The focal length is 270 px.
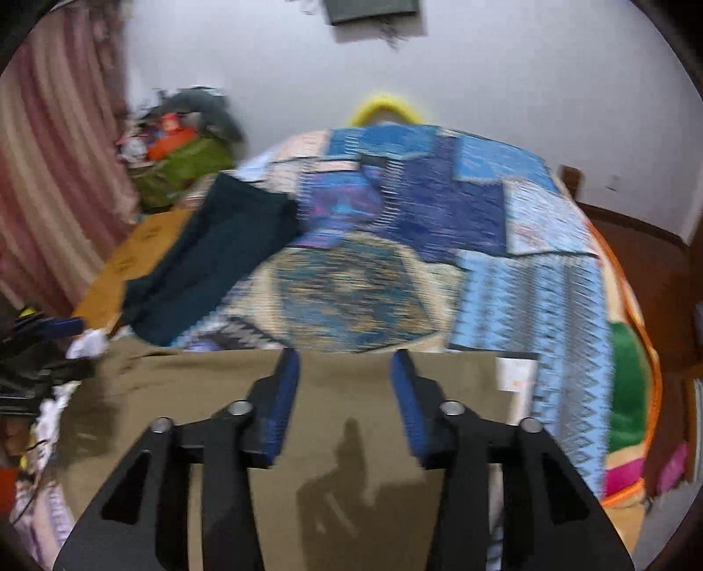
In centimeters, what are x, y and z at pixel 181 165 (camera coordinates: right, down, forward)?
(-87.8, -68.1, 116.9)

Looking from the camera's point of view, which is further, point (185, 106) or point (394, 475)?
point (185, 106)

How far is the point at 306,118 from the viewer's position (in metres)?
1.218

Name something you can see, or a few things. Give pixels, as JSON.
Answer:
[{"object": "pants", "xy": [352, 439]}]

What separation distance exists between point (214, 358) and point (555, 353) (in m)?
0.325

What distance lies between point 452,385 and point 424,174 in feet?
1.239

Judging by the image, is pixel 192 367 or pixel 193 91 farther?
pixel 193 91

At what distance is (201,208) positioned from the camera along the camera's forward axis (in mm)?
409

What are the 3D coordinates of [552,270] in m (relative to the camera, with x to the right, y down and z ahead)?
(0.248, -0.025, 0.252)

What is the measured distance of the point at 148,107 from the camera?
1.107 metres

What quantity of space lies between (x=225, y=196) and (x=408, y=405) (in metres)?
0.446

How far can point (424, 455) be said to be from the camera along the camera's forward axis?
66 mm

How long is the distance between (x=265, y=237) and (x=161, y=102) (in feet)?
5.444

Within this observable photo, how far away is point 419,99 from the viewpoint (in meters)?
0.980

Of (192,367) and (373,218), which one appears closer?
(192,367)

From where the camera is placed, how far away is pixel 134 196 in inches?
52.65

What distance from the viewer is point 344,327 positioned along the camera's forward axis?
25.8 centimetres

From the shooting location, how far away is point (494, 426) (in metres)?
0.069
